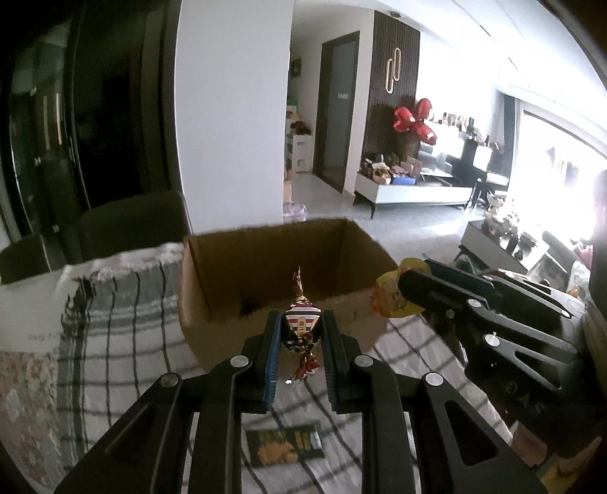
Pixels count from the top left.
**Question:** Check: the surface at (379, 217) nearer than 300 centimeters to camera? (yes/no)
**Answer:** Yes.

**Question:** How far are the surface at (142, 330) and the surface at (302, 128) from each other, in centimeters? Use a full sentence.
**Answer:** Measured in 3D, the distance from the surface at (142, 330) to the surface at (302, 128) is 358.9 centimeters.

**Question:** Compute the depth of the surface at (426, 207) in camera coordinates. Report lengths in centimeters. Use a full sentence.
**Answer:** The surface at (426, 207) is at a depth of 275.6 centimeters.

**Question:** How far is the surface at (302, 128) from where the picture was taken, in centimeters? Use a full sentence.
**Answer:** The depth of the surface at (302, 128) is 319.6 centimeters.

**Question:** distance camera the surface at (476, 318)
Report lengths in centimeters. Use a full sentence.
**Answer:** The z-distance from the camera to the surface at (476, 318) is 8.0 centimeters.

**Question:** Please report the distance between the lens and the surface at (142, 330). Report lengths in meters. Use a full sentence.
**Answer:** Relative to the camera, the surface at (142, 330) sits at a depth of 0.314 meters.

